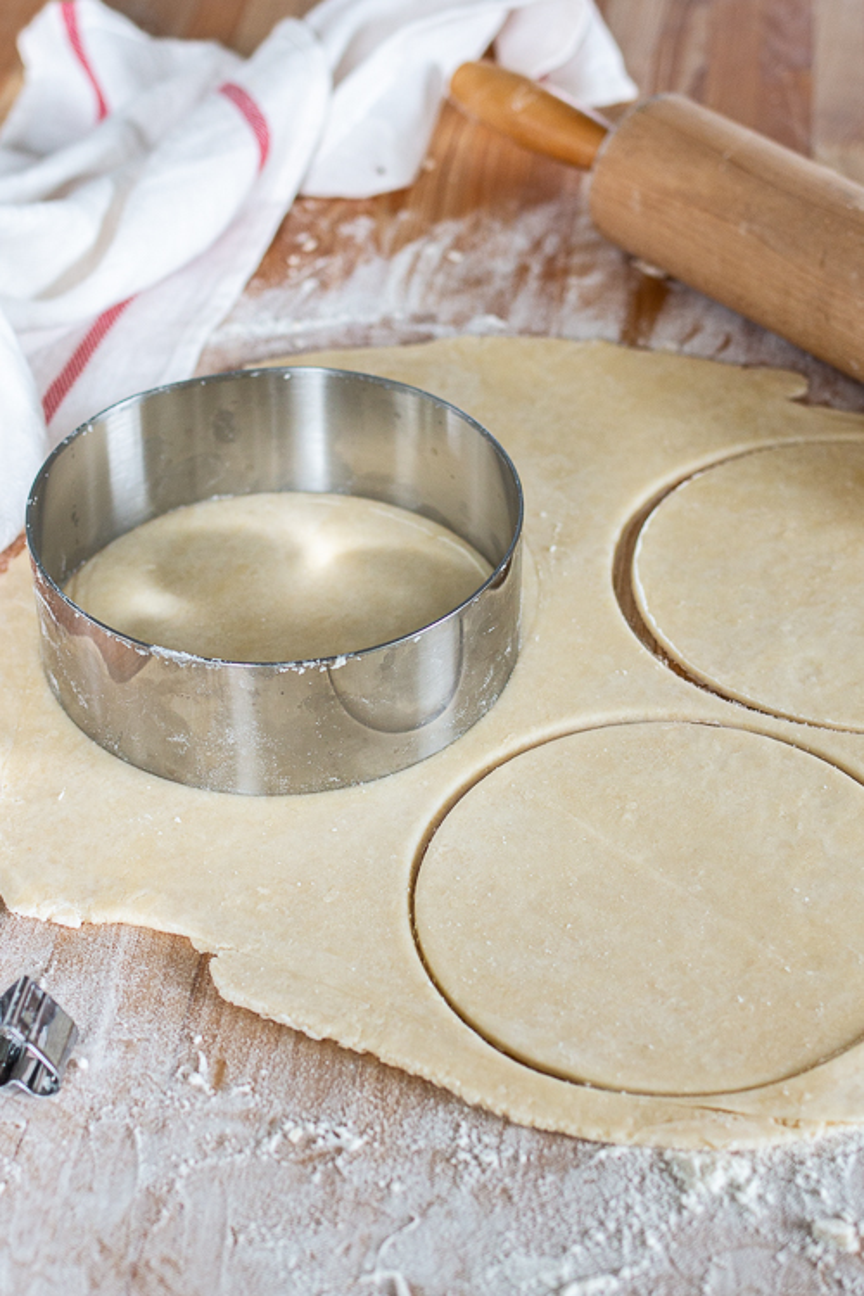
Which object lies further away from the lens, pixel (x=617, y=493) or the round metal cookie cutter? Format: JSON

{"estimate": "pixel (x=617, y=493)"}

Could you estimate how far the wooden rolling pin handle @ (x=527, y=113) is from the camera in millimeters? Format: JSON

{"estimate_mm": 652}

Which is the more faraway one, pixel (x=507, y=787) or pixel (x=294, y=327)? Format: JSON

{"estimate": "pixel (x=294, y=327)"}

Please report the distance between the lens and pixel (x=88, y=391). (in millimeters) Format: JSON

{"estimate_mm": 589}

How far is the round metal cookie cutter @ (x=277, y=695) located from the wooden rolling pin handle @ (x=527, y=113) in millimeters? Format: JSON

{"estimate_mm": 284}

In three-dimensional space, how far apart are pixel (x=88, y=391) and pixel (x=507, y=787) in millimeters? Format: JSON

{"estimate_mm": 200}

